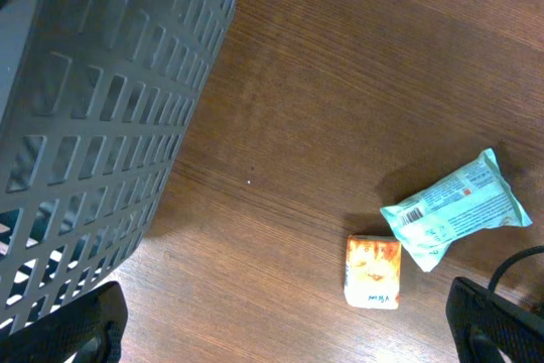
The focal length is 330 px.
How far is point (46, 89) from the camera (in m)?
0.13
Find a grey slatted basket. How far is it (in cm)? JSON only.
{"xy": [88, 69], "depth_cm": 15.0}
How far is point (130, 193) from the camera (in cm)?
27.4
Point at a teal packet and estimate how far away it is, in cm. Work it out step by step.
Position in the image: (467, 203)
Endpoints: (403, 245), (508, 187)
Apparent span = sqrt((508 - 403)^2 + (245 - 187)^2) = 120 px
True span ≈ 11.4 cm
Distance from the camera = focal length * true span / apparent span = 330 * 11.4 / 120 = 31.4 cm
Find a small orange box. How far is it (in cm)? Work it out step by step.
Position in the image: (374, 252)
Endpoints: (370, 308), (374, 236)
Apparent span = sqrt((374 - 370)^2 + (308 - 236)^2) = 72 px
True span ≈ 7.8 cm
Distance from the camera = focal length * true span / apparent span = 330 * 7.8 / 72 = 35.8 cm
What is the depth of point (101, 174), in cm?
20.6
